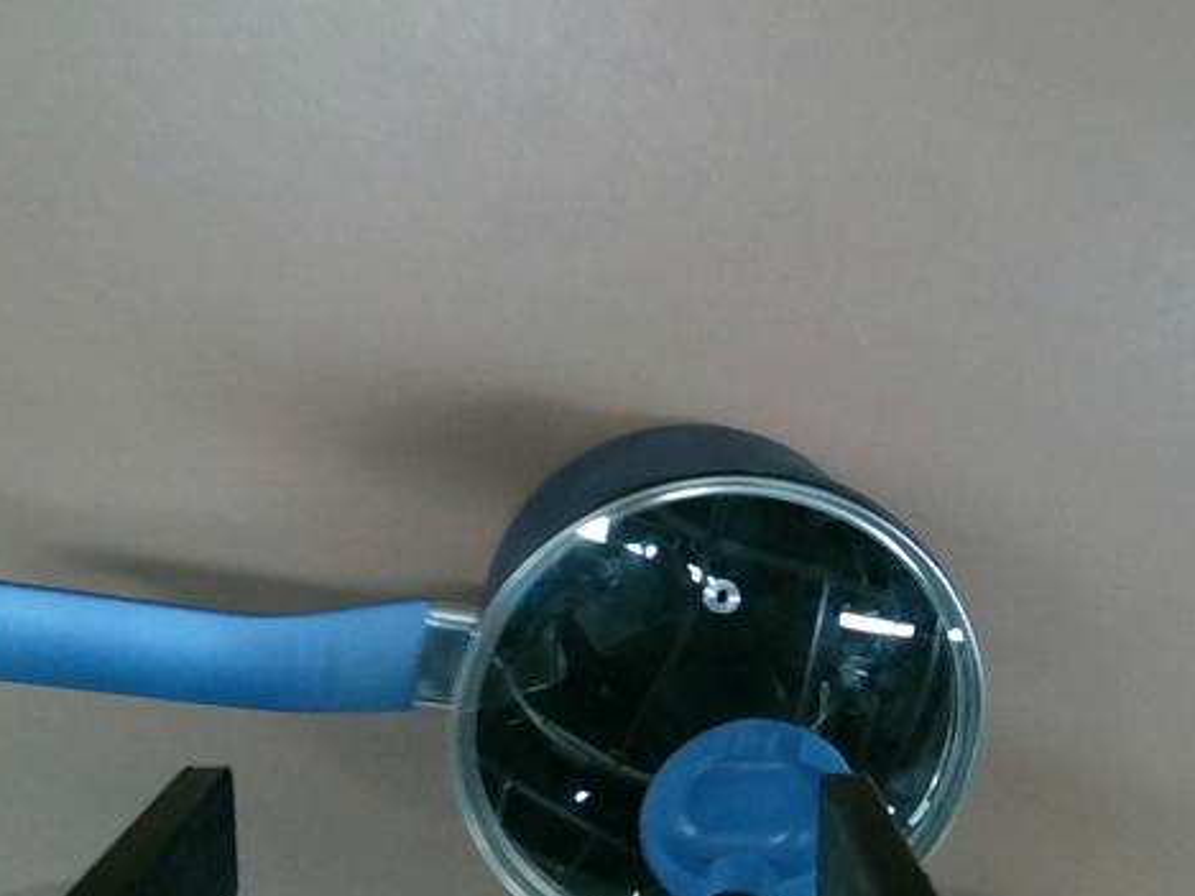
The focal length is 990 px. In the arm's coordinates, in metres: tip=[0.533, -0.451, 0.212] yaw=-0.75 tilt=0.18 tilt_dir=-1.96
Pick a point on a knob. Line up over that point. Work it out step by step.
Knob: pixel (736, 810)
Where the gripper would land: (526, 432)
Error right in the image ≈ 0.053 m
Error up in the image ≈ -0.068 m
Image right, in the arm's axes = (cos(yaw), sin(yaw)) = (cos(-0.75), sin(-0.75)) = (0.732, -0.682)
Image up, in the arm's axes = (-sin(yaw), cos(yaw)) = (0.682, 0.732)
Move = error right × image right + error up × image up = 0.053 × (0.732, -0.682) + (-0.068) × (0.682, 0.732) = (-0.008, -0.086) m
Goal = tip + move = (0.533, -0.451) + (-0.008, -0.086) = (0.525, -0.537) m
Length of the move = √((-0.008)² + (-0.086)²) = 0.086 m
Already lined up (within 0.02 m)? 0.086 ≥ 0.02, so no
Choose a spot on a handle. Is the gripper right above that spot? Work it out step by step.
Handle: pixel (126, 642)
Where the gripper would land: (526, 432)
Error right in the image ≈ -0.116 m
Error up in the image ≈ -0.031 m
Image right, in the arm's axes = (cos(yaw), sin(yaw)) = (cos(-0.75), sin(-0.75)) = (0.732, -0.682)
Image up, in the arm's axes = (-sin(yaw), cos(yaw)) = (0.682, 0.732)
Move = error right × image right + error up × image up = -0.116 × (0.732, -0.682) + (-0.031) × (0.682, 0.732) = (-0.106, 0.056) m
Goal = tip + move = (0.533, -0.451) + (-0.106, 0.056) = (0.427, -0.395) m
Length of the move = √((-0.106)² + 0.056²) = 0.120 m
Lined up (within 0.02 m)? 0.120 ≥ 0.02, so no
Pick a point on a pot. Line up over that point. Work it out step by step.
Pot: pixel (716, 687)
Where the gripper would land: (526, 432)
Error right in the image ≈ 0.056 m
Error up in the image ≈ -0.059 m
Image right, in the arm's axes = (cos(yaw), sin(yaw)) = (cos(-0.75), sin(-0.75)) = (0.732, -0.682)
Image up, in the arm's axes = (-sin(yaw), cos(yaw)) = (0.682, 0.732)
Move = error right × image right + error up × image up = 0.056 × (0.732, -0.682) + (-0.059) × (0.682, 0.732) = (0.001, -0.081) m
Goal = tip + move = (0.533, -0.451) + (0.001, -0.081) = (0.534, -0.532) m
Length of the move = √(0.001² + (-0.081)²) = 0.081 m
Already lined up (within 0.02 m)? 0.081 ≥ 0.02, so no
